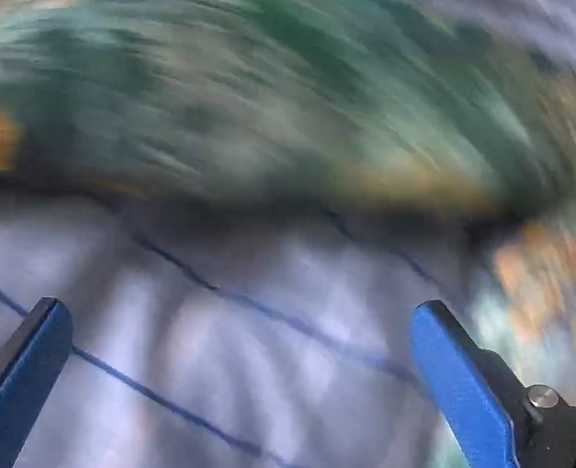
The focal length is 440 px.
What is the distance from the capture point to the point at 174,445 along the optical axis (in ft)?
0.44

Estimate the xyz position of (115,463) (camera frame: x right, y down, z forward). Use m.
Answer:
(-0.054, 0.078, 0.124)

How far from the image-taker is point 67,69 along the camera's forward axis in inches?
5.62

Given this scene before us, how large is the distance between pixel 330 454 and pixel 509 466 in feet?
0.32

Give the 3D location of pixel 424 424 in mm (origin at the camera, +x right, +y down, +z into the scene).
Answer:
(59, 81, 169)

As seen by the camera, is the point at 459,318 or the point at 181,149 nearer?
the point at 181,149

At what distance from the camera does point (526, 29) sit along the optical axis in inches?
15.80

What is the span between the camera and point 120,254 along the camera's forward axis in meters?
0.15

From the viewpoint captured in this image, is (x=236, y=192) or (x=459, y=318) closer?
(x=236, y=192)

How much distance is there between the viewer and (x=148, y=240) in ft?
0.53

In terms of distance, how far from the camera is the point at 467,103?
0.23 m

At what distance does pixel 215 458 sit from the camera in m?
0.14

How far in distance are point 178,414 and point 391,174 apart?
0.410 ft

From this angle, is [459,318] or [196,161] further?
[459,318]

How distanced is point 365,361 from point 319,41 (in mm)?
148

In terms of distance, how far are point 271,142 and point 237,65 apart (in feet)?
0.13

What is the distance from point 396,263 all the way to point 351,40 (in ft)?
0.38

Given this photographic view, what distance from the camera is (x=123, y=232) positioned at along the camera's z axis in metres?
0.16

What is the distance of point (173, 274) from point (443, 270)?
0.417 ft

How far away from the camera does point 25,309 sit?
13.0 centimetres

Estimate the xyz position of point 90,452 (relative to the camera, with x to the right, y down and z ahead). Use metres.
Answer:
(-0.062, 0.074, 0.122)
